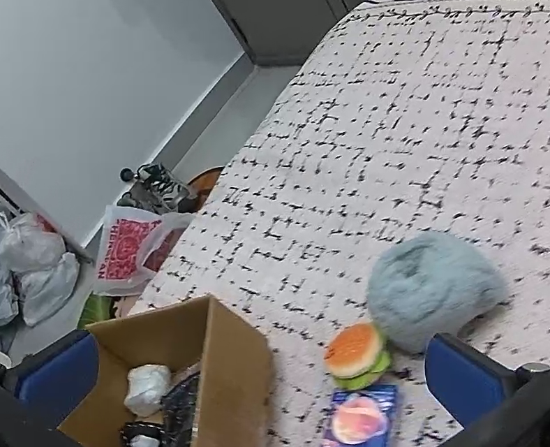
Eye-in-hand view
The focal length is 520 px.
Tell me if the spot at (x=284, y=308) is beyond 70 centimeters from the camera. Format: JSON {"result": false}
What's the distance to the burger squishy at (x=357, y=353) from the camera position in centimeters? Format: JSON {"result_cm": 36.1}
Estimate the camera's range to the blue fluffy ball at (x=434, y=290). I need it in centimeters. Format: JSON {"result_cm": 33.2}
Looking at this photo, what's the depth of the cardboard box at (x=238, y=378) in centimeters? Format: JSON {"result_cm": 37.3}
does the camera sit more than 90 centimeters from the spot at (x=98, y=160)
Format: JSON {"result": true}
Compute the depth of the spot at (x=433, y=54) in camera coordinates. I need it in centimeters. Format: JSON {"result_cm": 59.4}
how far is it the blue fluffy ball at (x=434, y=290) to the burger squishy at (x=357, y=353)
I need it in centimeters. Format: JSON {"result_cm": 7.3}
